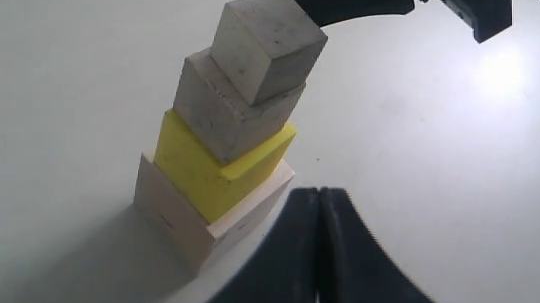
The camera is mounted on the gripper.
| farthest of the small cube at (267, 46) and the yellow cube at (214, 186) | the yellow cube |
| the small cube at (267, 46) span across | 5.2 cm |
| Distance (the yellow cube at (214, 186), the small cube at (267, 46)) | 10.9 cm |
